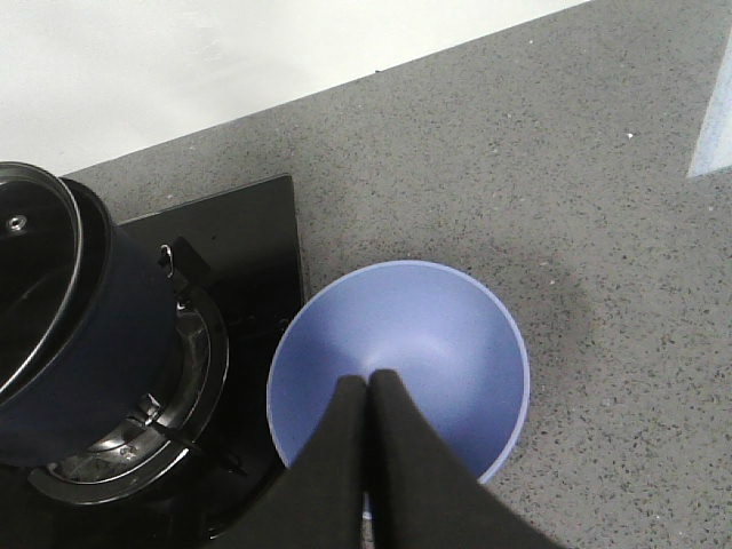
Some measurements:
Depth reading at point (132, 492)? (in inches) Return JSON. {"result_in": 15.1}
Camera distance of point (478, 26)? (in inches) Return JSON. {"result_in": 22.3}
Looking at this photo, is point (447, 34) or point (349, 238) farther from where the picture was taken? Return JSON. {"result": "point (447, 34)"}
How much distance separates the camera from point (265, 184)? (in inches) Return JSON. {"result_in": 20.4}
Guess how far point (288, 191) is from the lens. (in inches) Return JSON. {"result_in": 20.0}
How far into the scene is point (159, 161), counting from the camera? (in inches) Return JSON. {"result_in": 22.8}
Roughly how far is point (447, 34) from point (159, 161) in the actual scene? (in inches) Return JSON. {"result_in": 12.6}
